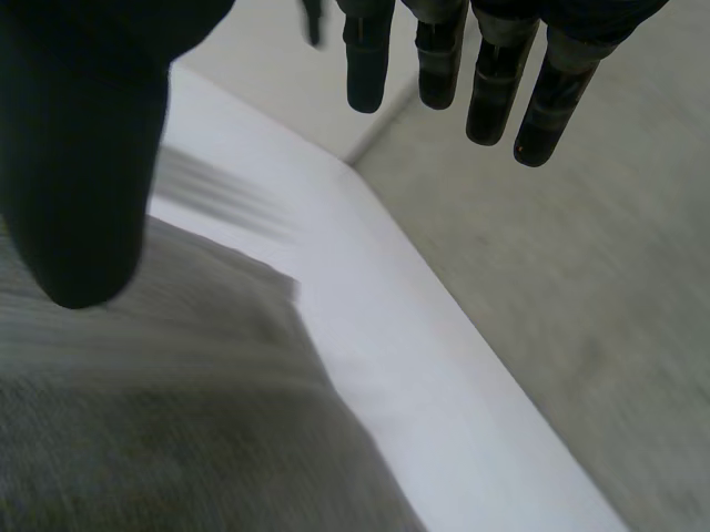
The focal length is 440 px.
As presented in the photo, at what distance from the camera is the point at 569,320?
2.009ft

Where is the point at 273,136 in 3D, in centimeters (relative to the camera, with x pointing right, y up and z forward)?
(-12.3, 20.0, 69.5)

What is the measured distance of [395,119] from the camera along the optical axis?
3.006 feet

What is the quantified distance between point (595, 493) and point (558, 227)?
35.6cm

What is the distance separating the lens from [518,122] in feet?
2.39

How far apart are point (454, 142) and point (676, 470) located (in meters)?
0.59

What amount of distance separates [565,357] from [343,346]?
387mm

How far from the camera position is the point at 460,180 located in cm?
78.1

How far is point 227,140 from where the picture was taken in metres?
0.53

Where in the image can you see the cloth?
(168,421)

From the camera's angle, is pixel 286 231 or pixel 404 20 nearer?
pixel 286 231

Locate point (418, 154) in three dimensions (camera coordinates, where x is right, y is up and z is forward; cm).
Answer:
(13.2, 21.1, 85.5)

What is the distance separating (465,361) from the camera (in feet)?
1.79

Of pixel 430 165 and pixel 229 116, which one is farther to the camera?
pixel 430 165

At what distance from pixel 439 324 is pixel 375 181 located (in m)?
0.42

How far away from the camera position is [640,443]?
528mm

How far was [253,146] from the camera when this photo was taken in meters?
0.58

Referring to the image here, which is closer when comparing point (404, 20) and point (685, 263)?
point (685, 263)
